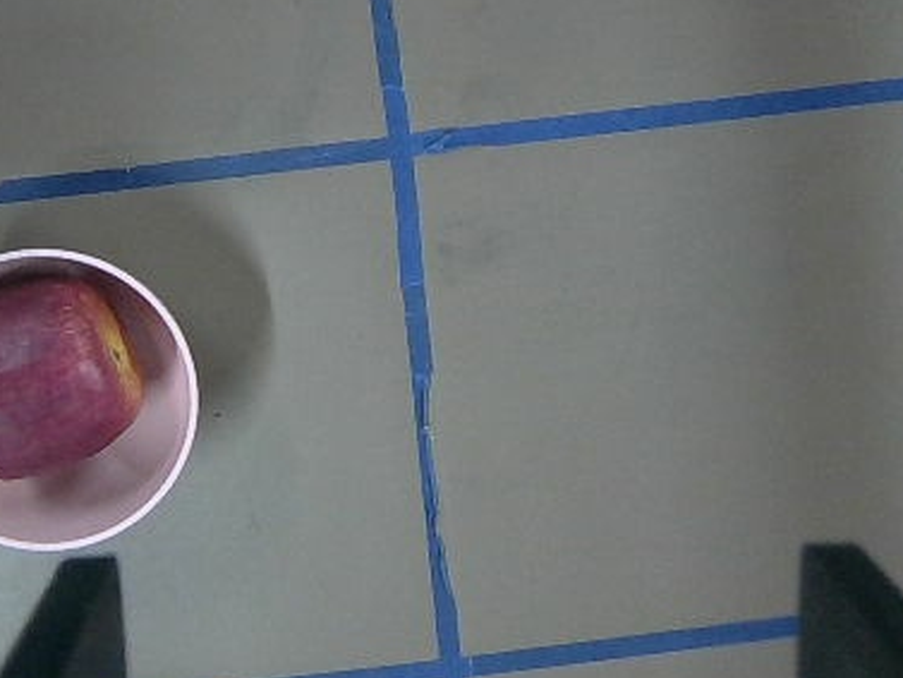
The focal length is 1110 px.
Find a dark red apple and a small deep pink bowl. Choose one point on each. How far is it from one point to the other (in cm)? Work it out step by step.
Dark red apple: pixel (39, 386), depth ≈ 42.7 cm
Small deep pink bowl: pixel (75, 506), depth ≈ 46.3 cm
Gap across the image ≈ 5.7 cm
Depth gap = 46.3 − 42.7 = 3.6 cm
Distance = √(gap across the image² + depth gap²) = √(5.7² + 3.6²) = 6.7 cm
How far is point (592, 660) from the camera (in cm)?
50.4
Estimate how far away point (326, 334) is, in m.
0.49
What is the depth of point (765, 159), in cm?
48.6
